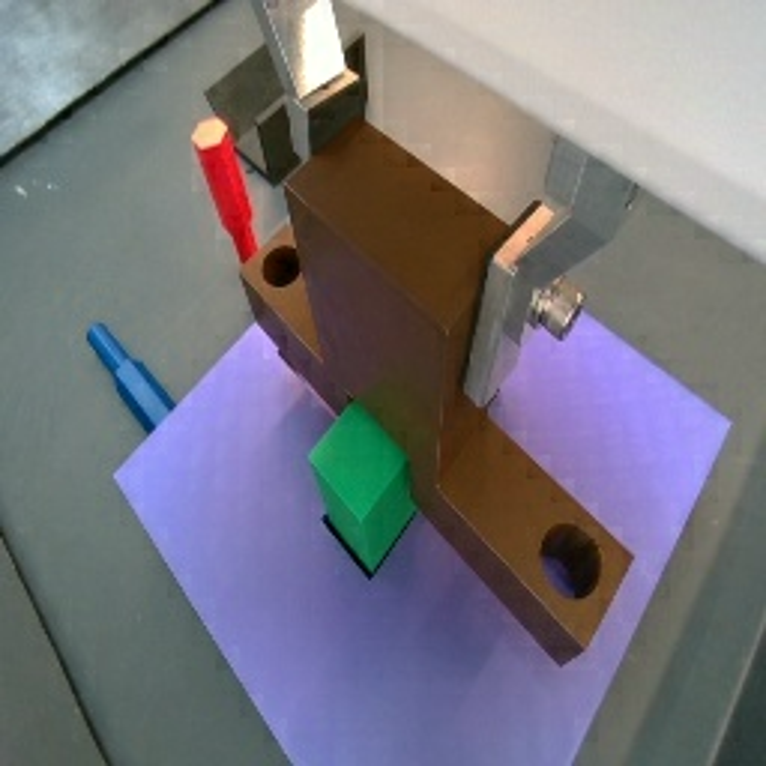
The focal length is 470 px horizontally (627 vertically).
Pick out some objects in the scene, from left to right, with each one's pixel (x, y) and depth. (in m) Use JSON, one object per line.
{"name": "blue plastic peg", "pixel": [139, 387], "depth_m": 0.313}
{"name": "red plastic peg", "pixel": [213, 145], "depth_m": 0.281}
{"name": "green block", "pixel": [363, 477], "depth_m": 0.180}
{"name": "purple square sheet", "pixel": [417, 662], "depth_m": 0.204}

